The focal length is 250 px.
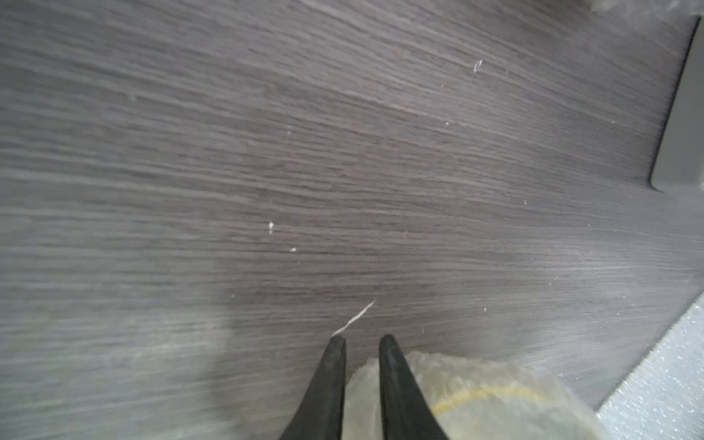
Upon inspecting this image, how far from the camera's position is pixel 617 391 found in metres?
0.224

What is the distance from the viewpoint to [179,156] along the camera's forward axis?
7.7 cm

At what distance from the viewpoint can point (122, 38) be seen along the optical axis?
0.217ft

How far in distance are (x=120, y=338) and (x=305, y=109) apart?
0.096 m

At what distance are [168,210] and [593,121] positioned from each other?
8.29 inches

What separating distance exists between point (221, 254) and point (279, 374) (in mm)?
57

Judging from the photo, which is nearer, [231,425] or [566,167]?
[231,425]

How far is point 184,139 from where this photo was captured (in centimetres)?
7.6

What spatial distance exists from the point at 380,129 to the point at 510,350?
0.156m

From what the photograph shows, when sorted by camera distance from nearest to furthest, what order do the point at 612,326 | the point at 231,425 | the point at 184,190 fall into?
the point at 184,190 → the point at 231,425 → the point at 612,326

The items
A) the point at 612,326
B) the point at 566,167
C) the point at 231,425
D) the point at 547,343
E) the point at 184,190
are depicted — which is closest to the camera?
the point at 184,190

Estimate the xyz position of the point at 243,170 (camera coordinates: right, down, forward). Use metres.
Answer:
(-0.038, -0.014, 0.084)

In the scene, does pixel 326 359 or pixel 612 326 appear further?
pixel 612 326

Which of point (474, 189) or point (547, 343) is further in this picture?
point (547, 343)

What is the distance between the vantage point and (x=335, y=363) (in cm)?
7.8

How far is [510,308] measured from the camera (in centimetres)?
14.9

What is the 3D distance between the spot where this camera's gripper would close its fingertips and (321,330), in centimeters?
2.1

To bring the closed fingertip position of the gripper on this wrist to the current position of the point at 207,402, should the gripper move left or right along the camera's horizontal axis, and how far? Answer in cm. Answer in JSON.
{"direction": "left", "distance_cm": 5.9}

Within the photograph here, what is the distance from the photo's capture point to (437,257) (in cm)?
12.2

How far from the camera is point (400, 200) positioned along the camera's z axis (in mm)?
107

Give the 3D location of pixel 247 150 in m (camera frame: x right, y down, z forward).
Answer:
(-0.037, -0.020, 0.083)

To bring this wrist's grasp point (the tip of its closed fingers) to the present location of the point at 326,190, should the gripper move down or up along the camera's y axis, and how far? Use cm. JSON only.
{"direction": "up", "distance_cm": 5.9}

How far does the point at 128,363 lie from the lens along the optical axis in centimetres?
8.5

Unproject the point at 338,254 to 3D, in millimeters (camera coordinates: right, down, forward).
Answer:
(-7, 16, 103)

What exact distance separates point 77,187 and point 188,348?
0.060m

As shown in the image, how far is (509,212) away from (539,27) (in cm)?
8.2

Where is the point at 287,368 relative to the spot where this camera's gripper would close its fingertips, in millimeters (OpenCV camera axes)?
(-30, 13, 12)
